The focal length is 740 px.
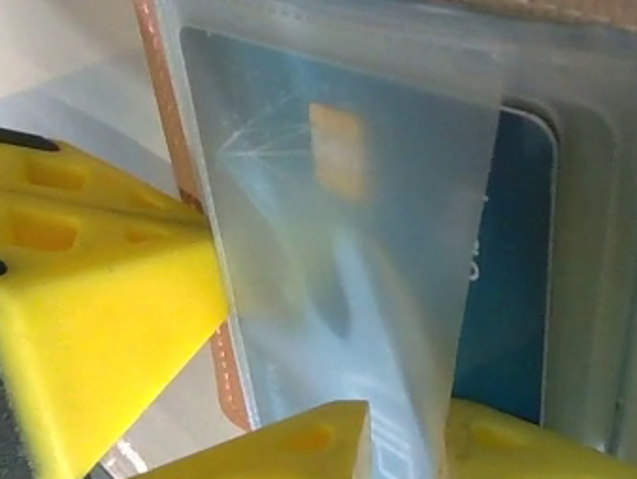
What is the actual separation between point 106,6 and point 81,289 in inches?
2.23

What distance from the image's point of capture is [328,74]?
0.09 meters

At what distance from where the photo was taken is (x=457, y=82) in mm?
75

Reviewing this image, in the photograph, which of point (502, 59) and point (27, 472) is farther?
point (27, 472)

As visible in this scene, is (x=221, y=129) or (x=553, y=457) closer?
(x=553, y=457)

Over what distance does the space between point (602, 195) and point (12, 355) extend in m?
0.07

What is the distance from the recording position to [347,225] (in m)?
0.10

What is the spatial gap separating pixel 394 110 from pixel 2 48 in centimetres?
13.4

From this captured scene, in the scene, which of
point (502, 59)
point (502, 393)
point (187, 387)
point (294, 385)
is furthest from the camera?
point (187, 387)

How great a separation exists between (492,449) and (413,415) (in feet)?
0.09

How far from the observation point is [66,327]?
10.2 cm

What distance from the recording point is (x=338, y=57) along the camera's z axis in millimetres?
84

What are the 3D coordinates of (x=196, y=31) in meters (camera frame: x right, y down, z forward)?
(-0.016, -0.028, 0.099)

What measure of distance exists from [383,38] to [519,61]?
0.02 metres

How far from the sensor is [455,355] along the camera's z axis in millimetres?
94

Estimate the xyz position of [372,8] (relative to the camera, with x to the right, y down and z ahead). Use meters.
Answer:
(0.006, -0.025, 0.078)

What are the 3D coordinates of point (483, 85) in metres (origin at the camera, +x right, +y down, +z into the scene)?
(0.017, -0.016, 0.073)

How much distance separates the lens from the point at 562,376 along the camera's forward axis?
8.5 cm

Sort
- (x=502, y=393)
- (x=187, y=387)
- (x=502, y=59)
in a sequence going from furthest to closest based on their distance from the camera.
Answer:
(x=187, y=387) → (x=502, y=393) → (x=502, y=59)

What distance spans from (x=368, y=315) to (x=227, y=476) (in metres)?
0.04

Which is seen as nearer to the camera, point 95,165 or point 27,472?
point 27,472

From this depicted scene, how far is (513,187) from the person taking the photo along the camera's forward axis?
0.08m

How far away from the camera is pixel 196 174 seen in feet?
0.39
